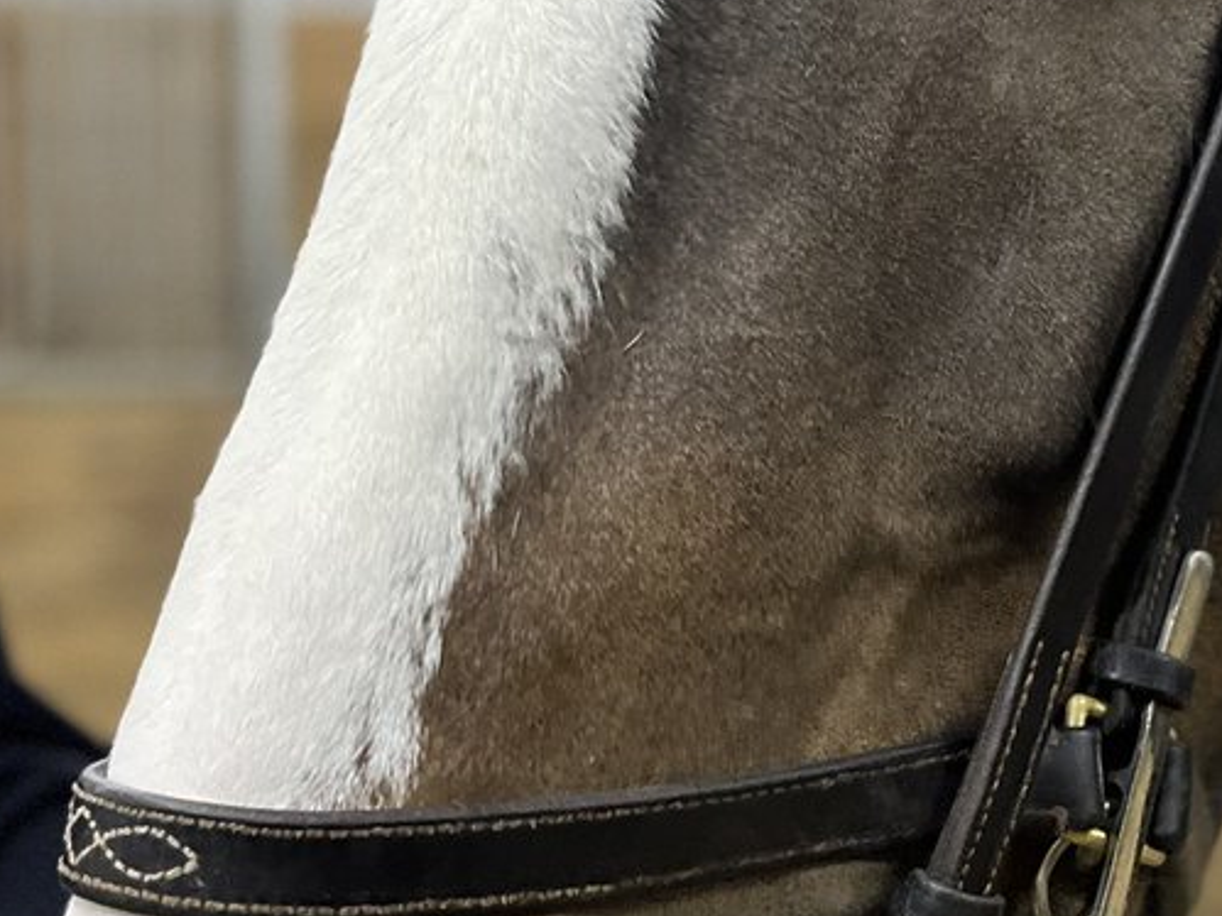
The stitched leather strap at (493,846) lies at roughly 65.0 cm from the camera.
